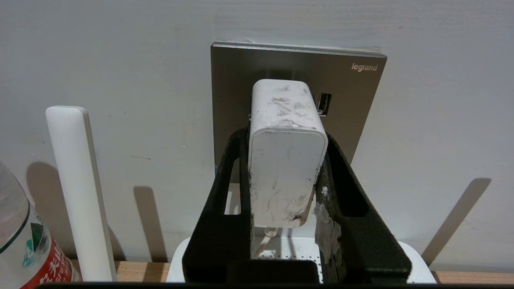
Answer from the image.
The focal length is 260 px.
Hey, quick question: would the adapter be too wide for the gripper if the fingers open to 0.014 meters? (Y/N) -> Y
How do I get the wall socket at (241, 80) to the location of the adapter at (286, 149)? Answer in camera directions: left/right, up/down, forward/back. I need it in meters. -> 0.020 to the right, then 0.037 down, then 0.041 back
